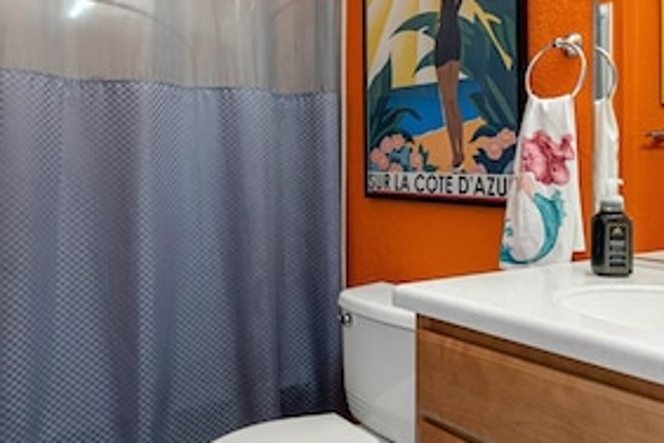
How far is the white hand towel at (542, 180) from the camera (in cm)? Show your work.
Opposite edges: (540, 97), (540, 265)
Actual span ≈ 34.0 cm
Span in the image = 265 − 97 = 168 px
Focal length ≈ 690 px
Distance from the camera = focal length × actual span ÷ span in the image = 690 × 34.0 ÷ 168 = 139.6 cm
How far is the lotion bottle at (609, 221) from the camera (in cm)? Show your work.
Opposite edges: (612, 179), (611, 277)
Actual span ≈ 17.0 cm
Span in the image = √((612 − 611)² + (277 − 179)²) = 98 px
Distance from the camera = focal length × actual span ÷ span in the image = 690 × 17.0 ÷ 98 = 119.7 cm
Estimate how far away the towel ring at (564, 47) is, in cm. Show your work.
Opposite edges: (569, 33), (569, 96)
Actual span ≈ 13.1 cm
Span in the image = 96 − 33 = 63 px
Distance from the camera = focal length × actual span ÷ span in the image = 690 × 13.1 ÷ 63 = 143.5 cm
